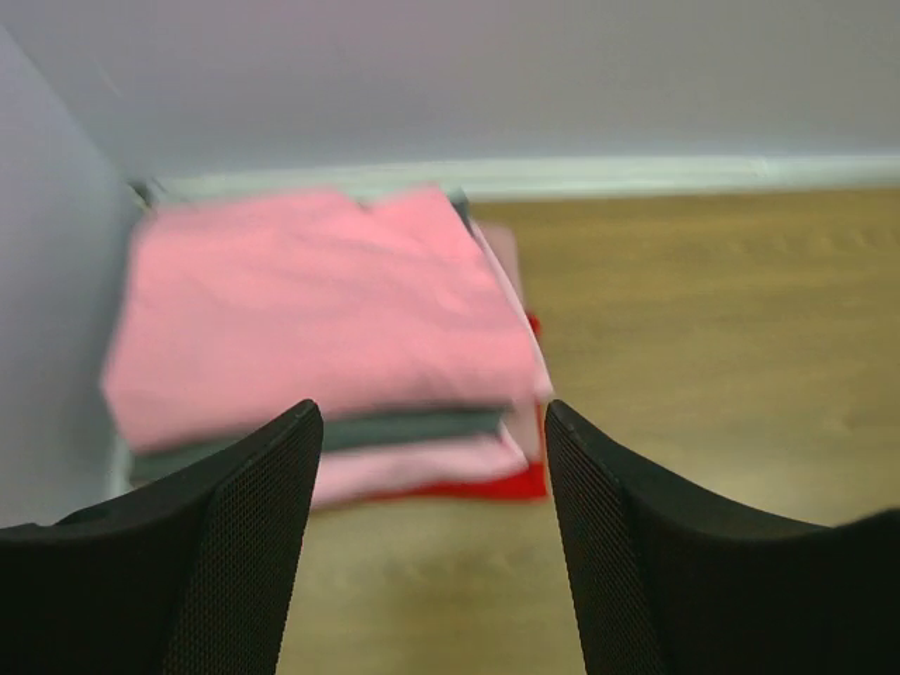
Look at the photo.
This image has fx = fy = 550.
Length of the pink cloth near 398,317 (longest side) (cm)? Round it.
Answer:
It's 24 cm long.
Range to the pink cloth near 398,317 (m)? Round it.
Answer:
Somewhere near 0.33 m.
